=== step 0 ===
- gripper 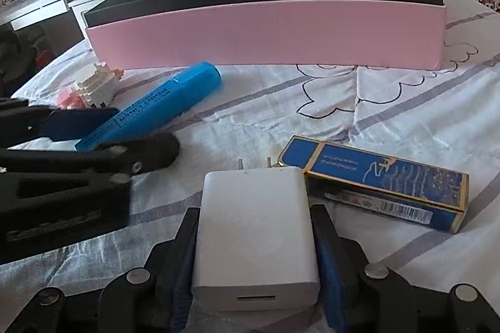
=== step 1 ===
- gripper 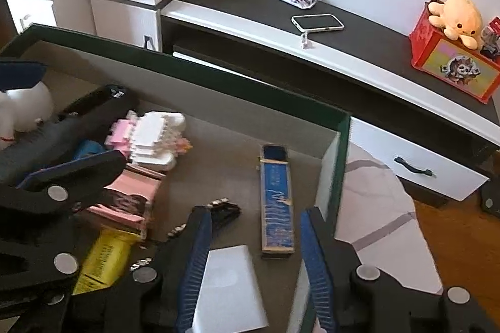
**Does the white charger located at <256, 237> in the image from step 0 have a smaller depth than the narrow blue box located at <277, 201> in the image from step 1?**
Yes

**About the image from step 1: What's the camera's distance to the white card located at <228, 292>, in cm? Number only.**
15.2

